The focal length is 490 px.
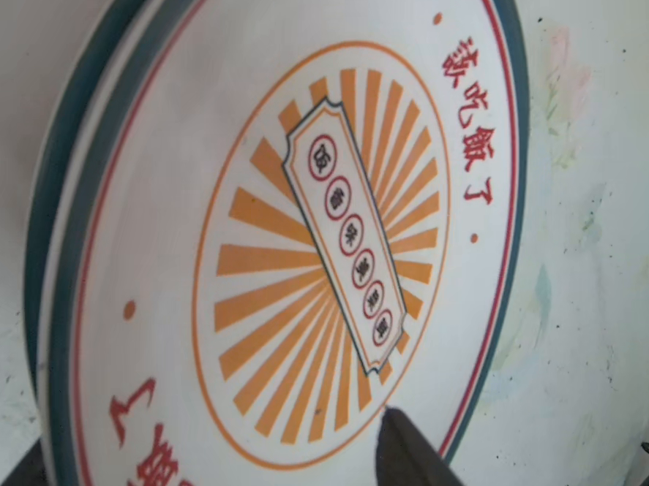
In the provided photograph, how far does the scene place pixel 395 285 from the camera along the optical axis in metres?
0.176

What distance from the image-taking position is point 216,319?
0.117 m

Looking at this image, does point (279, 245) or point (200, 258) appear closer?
point (200, 258)

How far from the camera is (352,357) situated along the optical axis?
0.541ft

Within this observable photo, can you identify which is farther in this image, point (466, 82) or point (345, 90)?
point (466, 82)

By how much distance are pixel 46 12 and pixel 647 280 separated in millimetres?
511

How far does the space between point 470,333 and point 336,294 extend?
0.083 metres

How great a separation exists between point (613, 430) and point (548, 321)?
233 mm

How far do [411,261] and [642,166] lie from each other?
0.300 meters

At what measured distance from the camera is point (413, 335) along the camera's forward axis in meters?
0.189

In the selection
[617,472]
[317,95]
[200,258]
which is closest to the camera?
[200,258]

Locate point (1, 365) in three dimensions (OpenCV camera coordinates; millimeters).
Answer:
(-79, 28, 113)

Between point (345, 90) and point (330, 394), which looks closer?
point (345, 90)

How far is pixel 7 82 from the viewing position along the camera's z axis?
0.309 feet

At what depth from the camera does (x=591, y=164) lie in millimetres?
335

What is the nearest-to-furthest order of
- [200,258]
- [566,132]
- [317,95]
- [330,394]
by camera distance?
1. [200,258]
2. [317,95]
3. [330,394]
4. [566,132]

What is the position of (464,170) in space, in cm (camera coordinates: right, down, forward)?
(4.8, -2.6, 18.8)

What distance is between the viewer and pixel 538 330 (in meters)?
0.345

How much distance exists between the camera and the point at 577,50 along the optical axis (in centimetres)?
28.1

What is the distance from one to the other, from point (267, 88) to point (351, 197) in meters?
0.047

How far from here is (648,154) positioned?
402mm

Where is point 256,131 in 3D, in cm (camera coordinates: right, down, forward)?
(-1.7, -2.5, 11.6)

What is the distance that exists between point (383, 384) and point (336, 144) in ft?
0.268
